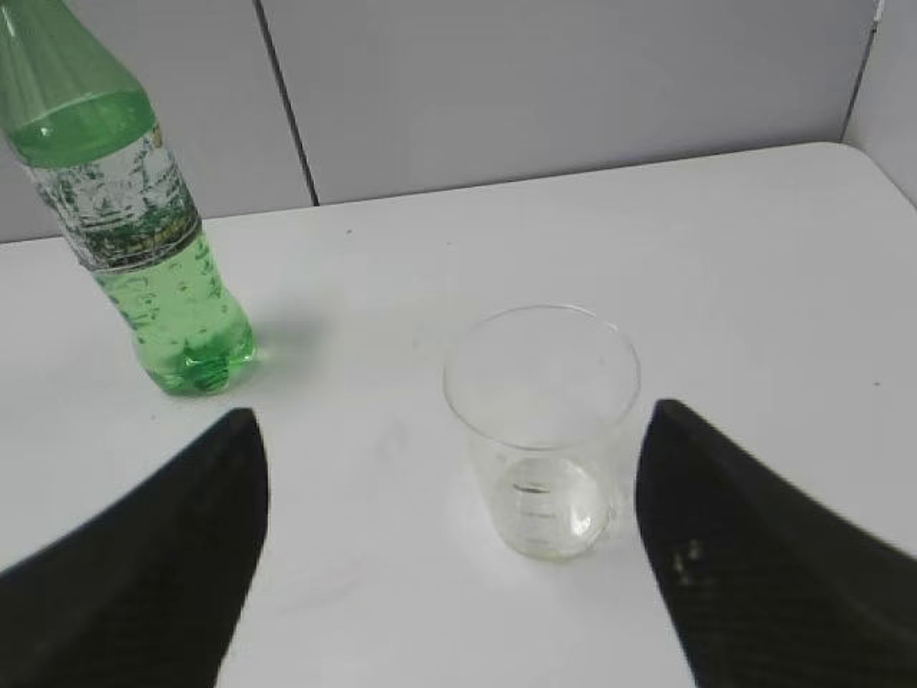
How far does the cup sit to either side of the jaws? right by 47 millimeters
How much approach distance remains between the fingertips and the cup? 204 millimeters
